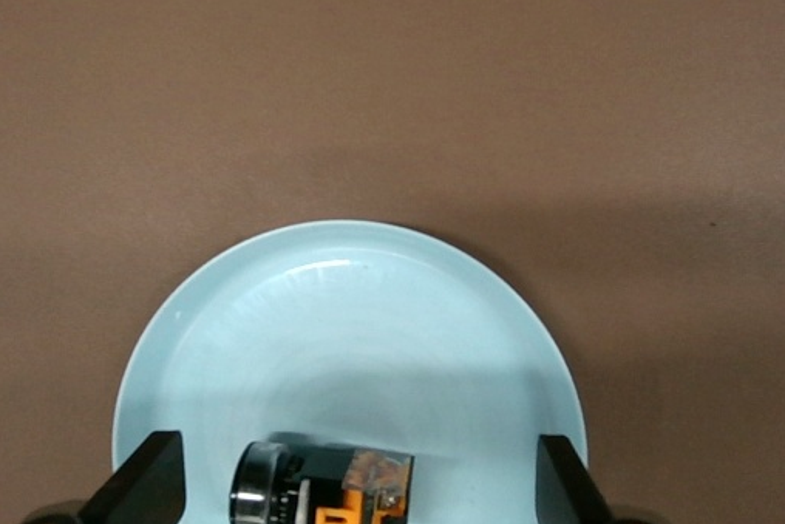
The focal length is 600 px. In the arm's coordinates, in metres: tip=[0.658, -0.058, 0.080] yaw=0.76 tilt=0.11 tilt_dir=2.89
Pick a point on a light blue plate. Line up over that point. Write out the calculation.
Light blue plate: at (350, 333)
Spot straight below the gripper: (385, 392)
Gap right in the picture: about -0.013 m
Gap up in the picture: about 0.025 m
Picture right, in the arm's axes = (cos(yaw), sin(yaw)) = (cos(0.76), sin(0.76)) = (0.725, 0.689)
Picture up, in the arm's axes = (-sin(yaw), cos(yaw)) = (-0.689, 0.725)
Move = gap right * picture right + gap up * picture up = -0.013 * (0.725, 0.689) + 0.025 * (-0.689, 0.725) = (-0.027, 0.009) m
Goal = tip + move = (0.658, -0.058) + (-0.027, 0.009) = (0.631, -0.049) m
Distance to move = sqrt((-0.027)^2 + 0.009^2) = 0.028 m
Lined up before the move (within 0.02 m)? 0.028 >= 0.02, so no
